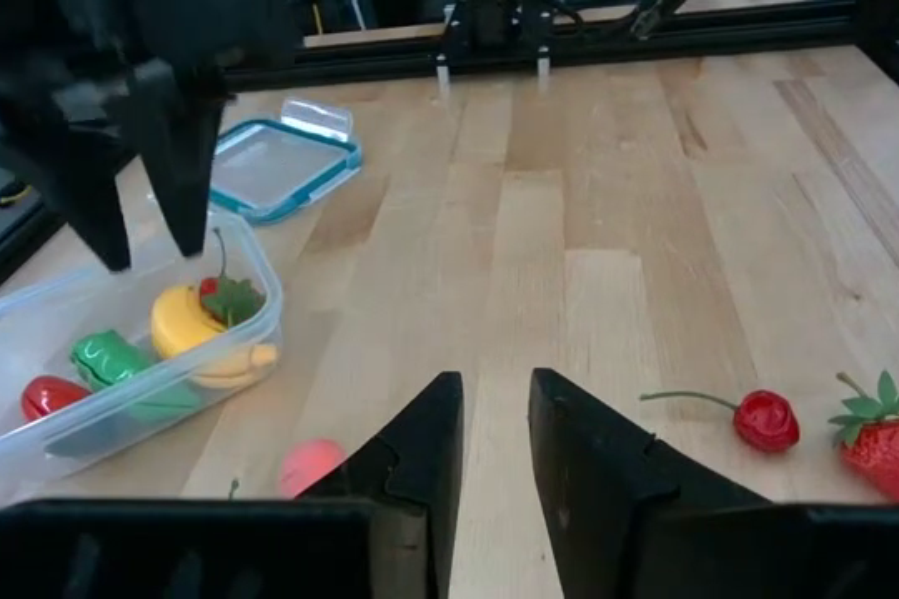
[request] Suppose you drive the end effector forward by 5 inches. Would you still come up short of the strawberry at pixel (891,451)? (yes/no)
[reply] No
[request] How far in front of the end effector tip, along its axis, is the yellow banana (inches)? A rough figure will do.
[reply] About 7 inches.
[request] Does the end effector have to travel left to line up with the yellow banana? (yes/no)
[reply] Yes
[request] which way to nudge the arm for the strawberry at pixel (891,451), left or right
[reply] Pretty sure it's right.
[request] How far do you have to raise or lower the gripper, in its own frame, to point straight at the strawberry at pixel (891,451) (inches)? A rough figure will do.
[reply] Around 3 inches down, I think.
